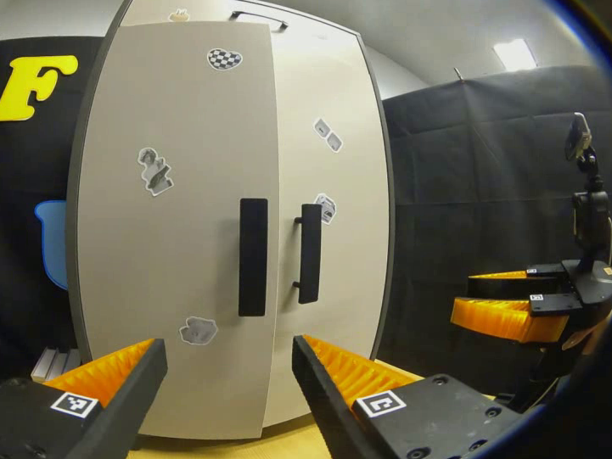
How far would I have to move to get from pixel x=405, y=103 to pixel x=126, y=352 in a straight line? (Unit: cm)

148cm

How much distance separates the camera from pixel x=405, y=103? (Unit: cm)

119cm

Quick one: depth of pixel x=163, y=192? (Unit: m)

0.25m

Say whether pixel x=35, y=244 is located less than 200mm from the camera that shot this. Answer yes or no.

no

